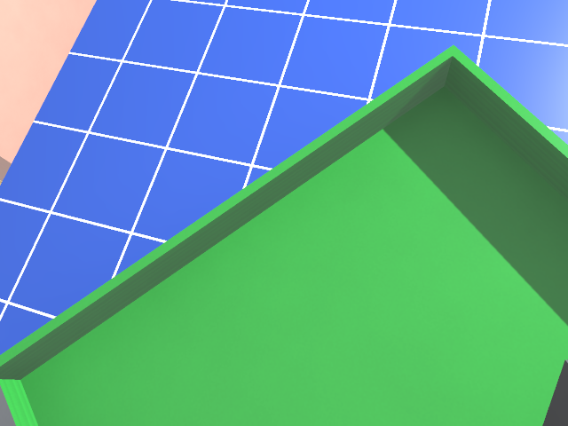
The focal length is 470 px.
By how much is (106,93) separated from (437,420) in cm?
15.6

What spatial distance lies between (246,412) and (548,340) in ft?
0.27

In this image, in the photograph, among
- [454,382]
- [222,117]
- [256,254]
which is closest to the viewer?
[454,382]

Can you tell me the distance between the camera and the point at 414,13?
0.17 meters

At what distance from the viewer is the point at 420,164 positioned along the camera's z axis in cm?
14.3

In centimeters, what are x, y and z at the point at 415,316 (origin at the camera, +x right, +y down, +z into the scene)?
(3.6, 2.8, 12.8)

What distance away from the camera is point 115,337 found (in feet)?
0.46

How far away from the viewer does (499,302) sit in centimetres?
12.6

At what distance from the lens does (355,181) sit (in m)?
0.14

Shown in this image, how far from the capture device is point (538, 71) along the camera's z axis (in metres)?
0.15

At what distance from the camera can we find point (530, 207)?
0.13 m

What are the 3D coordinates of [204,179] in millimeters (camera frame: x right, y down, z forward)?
(-27, -11, 157)

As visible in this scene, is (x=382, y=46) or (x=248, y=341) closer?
(x=248, y=341)

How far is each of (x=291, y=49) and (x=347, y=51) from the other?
0.02m

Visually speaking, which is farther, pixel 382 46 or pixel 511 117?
pixel 382 46

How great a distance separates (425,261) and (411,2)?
0.10 metres

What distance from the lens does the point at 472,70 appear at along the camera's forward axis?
13.5 centimetres

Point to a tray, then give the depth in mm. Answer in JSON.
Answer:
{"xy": [339, 284], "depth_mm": 134}
